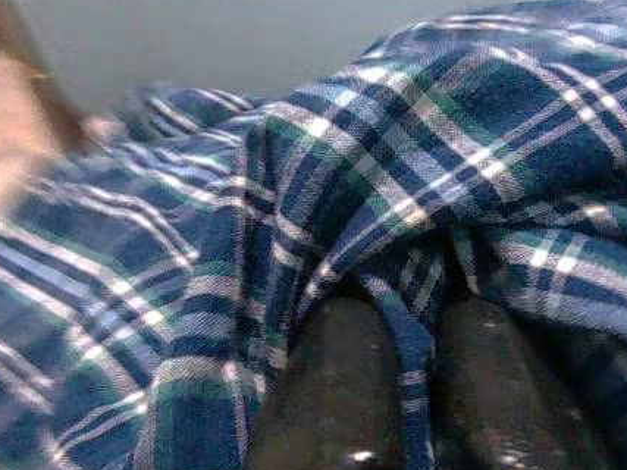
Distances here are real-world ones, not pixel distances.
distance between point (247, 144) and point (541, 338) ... 2.2 inches
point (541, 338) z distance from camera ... 3.1 inches
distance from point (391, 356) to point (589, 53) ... 2.4 inches
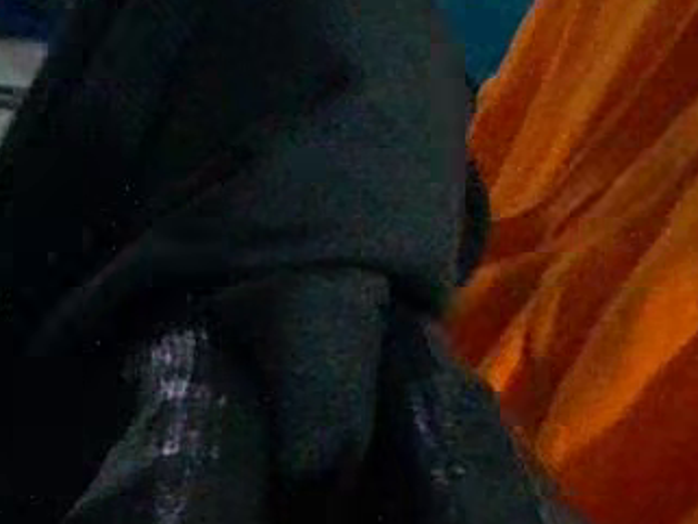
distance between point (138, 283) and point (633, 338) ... 8.6 inches
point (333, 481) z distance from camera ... 2.7 inches
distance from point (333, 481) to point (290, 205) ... 1.1 inches
